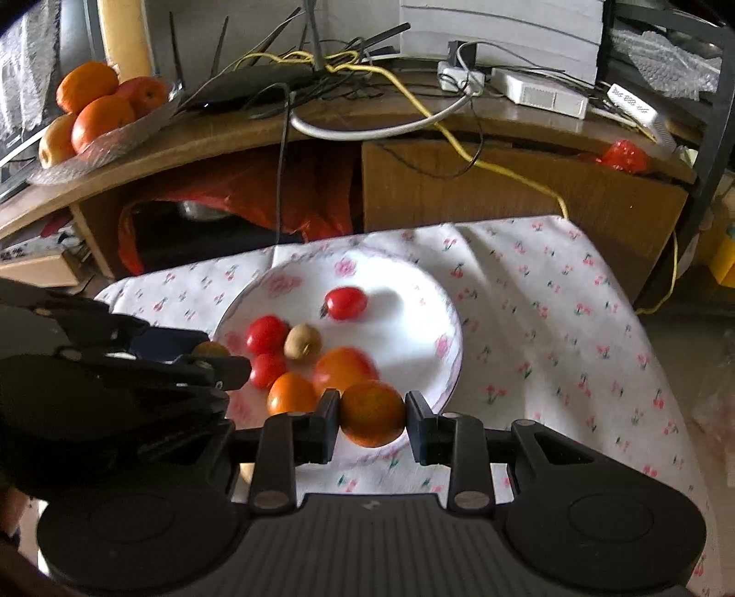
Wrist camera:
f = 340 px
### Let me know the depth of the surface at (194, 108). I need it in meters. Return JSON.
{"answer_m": 0.352}

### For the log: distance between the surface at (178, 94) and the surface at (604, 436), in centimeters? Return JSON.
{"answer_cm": 55.2}

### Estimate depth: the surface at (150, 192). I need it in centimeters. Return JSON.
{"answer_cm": 38.9}

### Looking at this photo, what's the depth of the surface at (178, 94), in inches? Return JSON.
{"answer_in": 11.9}

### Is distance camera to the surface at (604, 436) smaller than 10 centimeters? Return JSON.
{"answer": false}

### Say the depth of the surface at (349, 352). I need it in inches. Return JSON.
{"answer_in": 8.2}

